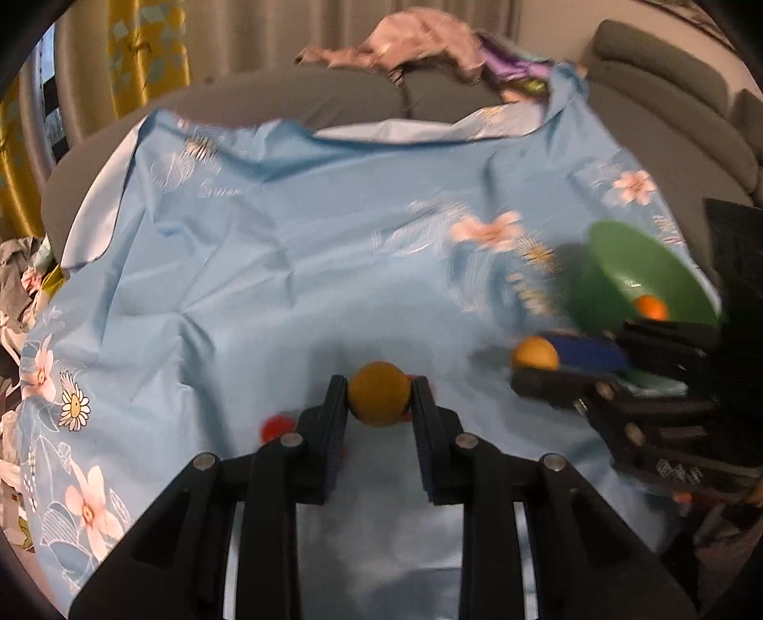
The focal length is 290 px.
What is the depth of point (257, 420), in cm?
18.4
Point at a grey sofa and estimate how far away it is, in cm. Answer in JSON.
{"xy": [333, 96], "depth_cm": 41.6}
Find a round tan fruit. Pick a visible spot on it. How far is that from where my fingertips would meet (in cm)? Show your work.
Where the fingertips would meet: pixel (382, 388), depth: about 13.1 cm
Round tan fruit: pixel (378, 399), depth: about 10.6 cm
Forward = object depth - fingertip depth = 10.6 - 13.1 = -2.5 cm
Right of the fingertips: about -0.1 cm
Down from the fingertips: about -0.2 cm
Distance = sqrt(forward^2 + right^2 + down^2) = sqrt((-2.5)^2 + (-0.1)^2 + (-0.2)^2) = 2.5 cm
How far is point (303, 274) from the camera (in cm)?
24.5
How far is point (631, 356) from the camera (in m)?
0.12
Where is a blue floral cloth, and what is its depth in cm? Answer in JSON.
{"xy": [267, 266], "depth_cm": 23.7}
